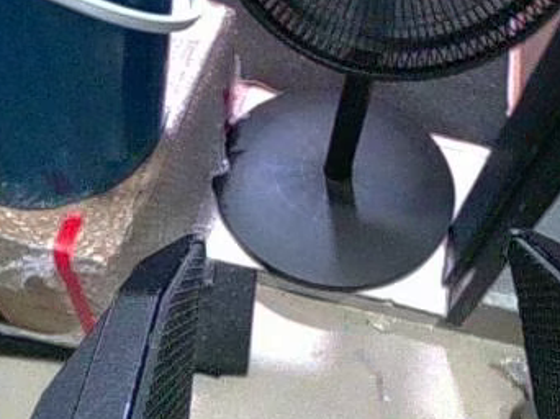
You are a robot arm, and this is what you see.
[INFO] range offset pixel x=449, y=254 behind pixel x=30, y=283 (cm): 23.9
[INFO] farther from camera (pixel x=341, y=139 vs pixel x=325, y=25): pixel x=341, y=139
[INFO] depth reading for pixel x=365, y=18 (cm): 57.5
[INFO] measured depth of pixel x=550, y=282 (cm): 9.5
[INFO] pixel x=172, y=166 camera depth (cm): 64.3
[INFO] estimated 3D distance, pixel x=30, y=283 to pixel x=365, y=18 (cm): 38.8
